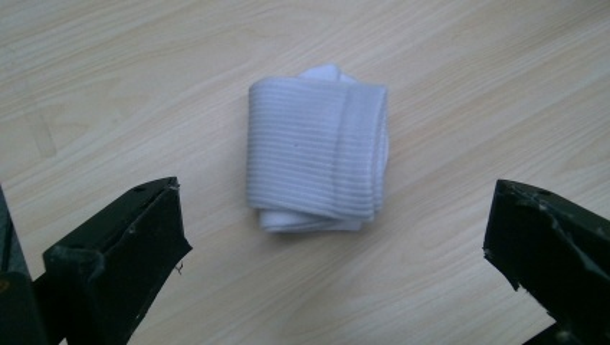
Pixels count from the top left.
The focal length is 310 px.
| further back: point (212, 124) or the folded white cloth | Point (212, 124) |
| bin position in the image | Not in frame |
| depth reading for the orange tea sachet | Orange tea sachet not found |
